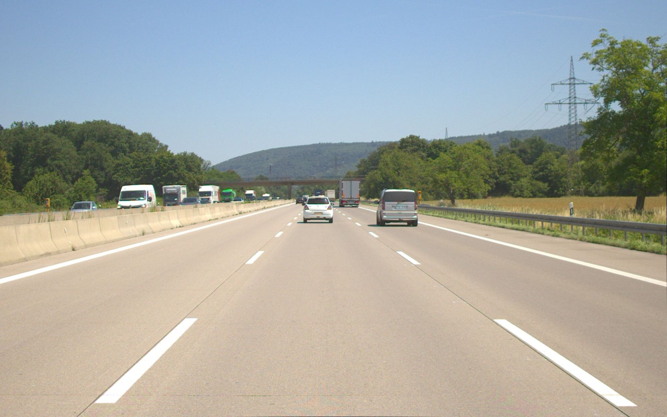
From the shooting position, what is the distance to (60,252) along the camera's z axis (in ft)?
98.2

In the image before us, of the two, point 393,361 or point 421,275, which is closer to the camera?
point 393,361

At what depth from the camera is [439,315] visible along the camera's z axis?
15256 mm

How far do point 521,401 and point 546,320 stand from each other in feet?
19.4

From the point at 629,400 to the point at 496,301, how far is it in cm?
820

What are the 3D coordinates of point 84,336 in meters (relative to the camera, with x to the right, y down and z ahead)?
(-2.61, 1.39, 12.62)

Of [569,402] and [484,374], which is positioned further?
[484,374]

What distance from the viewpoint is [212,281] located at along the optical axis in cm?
2089

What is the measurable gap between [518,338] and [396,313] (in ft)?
9.52

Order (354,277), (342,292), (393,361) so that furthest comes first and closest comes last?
1. (354,277)
2. (342,292)
3. (393,361)

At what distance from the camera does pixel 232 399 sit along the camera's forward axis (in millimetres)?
8863

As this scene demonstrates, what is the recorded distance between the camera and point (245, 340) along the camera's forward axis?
12.5 meters

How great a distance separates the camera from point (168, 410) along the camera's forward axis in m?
8.41

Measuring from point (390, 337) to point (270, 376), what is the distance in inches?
116

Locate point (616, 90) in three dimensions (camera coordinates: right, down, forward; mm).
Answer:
(18008, -7142, 75264)

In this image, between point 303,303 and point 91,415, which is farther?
point 303,303

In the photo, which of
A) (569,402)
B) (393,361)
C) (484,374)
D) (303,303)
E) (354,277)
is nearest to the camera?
(569,402)

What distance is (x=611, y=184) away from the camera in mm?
77590

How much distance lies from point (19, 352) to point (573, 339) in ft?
18.6

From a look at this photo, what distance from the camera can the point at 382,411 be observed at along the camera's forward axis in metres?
8.40

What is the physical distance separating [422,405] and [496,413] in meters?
0.58

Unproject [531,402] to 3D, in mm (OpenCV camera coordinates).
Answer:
(1486, 1458, 8830)

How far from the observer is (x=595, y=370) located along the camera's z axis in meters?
10.4
